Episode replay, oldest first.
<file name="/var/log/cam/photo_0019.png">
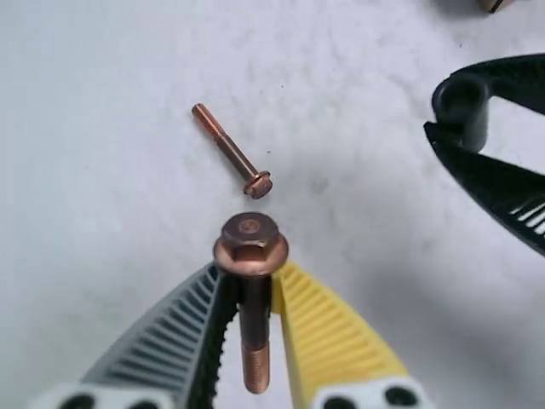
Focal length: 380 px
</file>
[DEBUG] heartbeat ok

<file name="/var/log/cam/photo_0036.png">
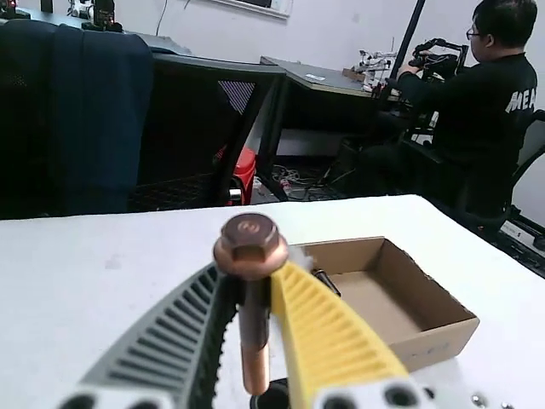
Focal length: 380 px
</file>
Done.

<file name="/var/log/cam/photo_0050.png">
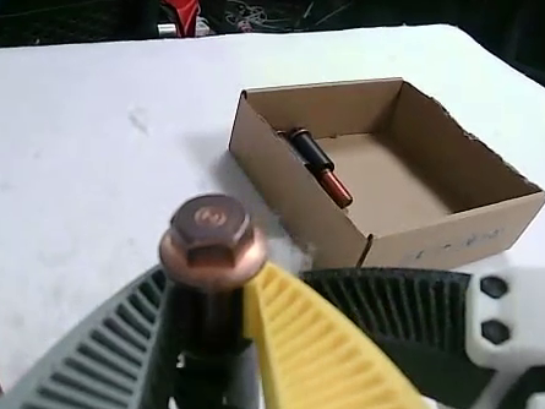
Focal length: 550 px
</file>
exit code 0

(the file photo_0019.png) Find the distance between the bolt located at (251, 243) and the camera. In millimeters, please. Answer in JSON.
{"result_mm": 98}
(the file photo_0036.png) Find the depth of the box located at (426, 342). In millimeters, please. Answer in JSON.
{"result_mm": 338}
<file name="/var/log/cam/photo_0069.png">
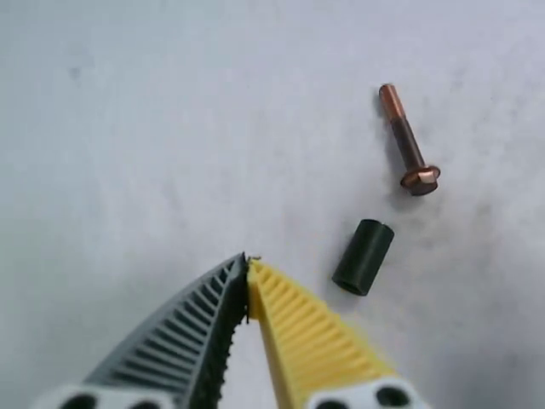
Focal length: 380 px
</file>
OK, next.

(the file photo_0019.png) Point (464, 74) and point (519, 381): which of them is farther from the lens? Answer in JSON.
{"result": "point (519, 381)"}
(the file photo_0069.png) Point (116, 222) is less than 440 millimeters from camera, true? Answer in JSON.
{"result": true}
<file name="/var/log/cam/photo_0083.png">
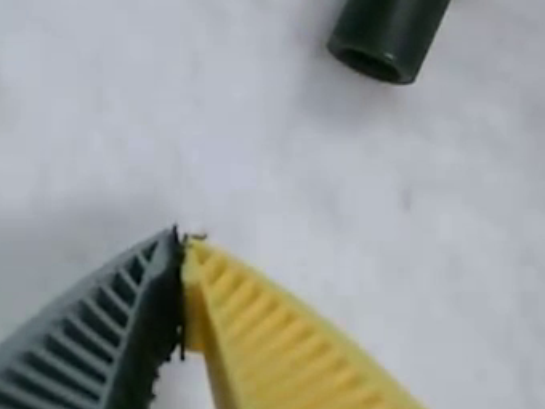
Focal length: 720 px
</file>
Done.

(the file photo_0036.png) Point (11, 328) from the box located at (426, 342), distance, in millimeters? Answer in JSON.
{"result_mm": 359}
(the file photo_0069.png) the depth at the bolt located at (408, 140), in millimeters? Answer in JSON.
{"result_mm": 208}
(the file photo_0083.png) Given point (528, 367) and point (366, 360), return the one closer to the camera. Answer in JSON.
{"result": "point (366, 360)"}
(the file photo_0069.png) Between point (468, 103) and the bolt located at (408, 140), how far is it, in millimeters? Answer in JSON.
{"result_mm": 51}
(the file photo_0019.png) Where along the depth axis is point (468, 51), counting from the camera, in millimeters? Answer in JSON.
{"result_mm": 236}
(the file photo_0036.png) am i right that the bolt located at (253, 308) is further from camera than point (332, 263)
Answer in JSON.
{"result": false}
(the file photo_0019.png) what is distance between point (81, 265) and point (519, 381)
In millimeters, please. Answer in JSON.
{"result_mm": 276}
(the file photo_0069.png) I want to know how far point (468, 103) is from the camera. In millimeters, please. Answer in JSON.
{"result_mm": 226}
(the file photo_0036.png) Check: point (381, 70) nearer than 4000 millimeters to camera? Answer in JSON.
{"result": true}
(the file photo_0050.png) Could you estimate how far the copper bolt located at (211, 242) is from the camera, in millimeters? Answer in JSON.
{"result_mm": 106}
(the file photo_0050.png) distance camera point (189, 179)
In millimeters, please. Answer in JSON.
{"result_mm": 358}
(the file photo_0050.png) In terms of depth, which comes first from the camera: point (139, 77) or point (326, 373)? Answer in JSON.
{"result": "point (326, 373)"}
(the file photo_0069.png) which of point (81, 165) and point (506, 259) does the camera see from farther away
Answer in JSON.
{"result": "point (81, 165)"}
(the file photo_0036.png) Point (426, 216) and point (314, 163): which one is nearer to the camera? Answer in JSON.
{"result": "point (426, 216)"}
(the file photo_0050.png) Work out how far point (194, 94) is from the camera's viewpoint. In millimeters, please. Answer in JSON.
{"result_mm": 445}
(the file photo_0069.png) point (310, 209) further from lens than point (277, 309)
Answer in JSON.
{"result": true}
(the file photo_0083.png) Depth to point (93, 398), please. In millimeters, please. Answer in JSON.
{"result_mm": 93}
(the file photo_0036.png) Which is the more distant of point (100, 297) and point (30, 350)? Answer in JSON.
{"result": "point (100, 297)"}
